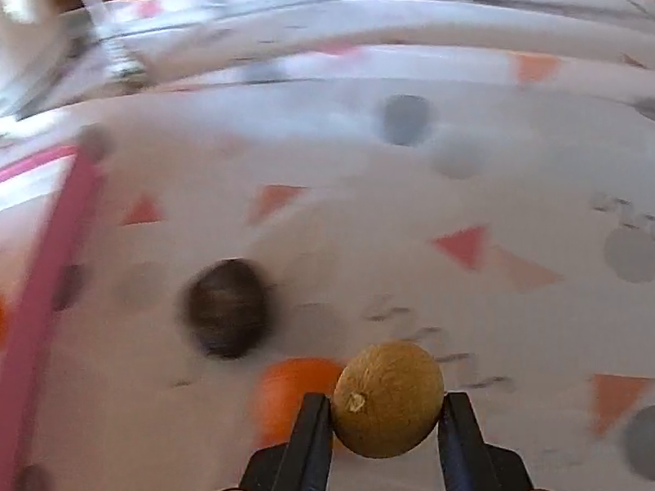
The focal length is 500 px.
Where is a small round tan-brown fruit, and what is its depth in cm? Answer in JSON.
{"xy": [389, 400], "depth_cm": 10.8}
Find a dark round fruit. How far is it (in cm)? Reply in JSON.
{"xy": [226, 308], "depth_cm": 20.0}
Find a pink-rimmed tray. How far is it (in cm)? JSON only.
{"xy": [30, 357], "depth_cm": 21.1}
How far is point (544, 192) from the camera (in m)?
0.23
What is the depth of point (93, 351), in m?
0.22
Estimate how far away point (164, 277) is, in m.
0.24
